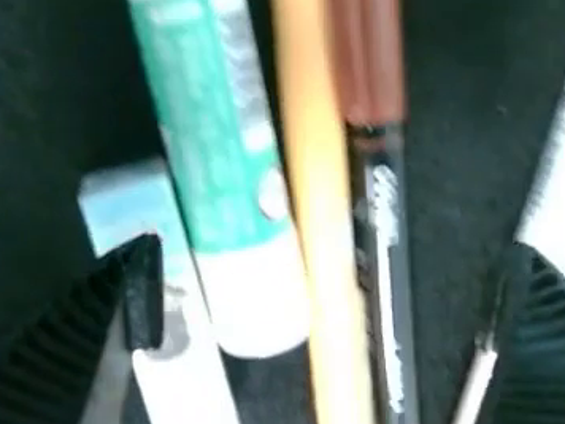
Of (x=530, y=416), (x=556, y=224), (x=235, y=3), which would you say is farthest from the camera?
(x=556, y=224)

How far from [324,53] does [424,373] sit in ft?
0.28

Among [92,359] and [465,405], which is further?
[465,405]

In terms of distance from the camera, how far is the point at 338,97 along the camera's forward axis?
0.470 ft

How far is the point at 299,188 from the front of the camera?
0.485ft

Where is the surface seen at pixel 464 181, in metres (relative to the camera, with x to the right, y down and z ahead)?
(0.041, -0.007, 0.171)

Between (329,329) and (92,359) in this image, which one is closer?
(92,359)

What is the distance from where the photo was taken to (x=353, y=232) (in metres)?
0.16

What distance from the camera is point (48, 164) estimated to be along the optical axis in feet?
0.48

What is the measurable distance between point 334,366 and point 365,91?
2.35 inches

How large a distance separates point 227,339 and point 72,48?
6.7 cm

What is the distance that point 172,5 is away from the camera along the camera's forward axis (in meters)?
0.12

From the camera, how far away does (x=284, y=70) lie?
0.14 metres

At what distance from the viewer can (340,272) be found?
154 millimetres

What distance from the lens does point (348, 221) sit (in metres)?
0.15

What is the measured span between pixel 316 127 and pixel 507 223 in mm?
60

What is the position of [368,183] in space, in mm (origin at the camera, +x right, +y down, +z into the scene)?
(18, -6, 151)

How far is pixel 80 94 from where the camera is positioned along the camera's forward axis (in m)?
0.14

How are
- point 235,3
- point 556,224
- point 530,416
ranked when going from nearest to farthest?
point 530,416, point 235,3, point 556,224

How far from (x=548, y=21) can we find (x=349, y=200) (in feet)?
0.20

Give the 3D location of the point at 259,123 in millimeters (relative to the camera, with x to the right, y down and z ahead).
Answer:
(-4, -17, 135)

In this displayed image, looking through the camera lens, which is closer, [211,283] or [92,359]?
[92,359]
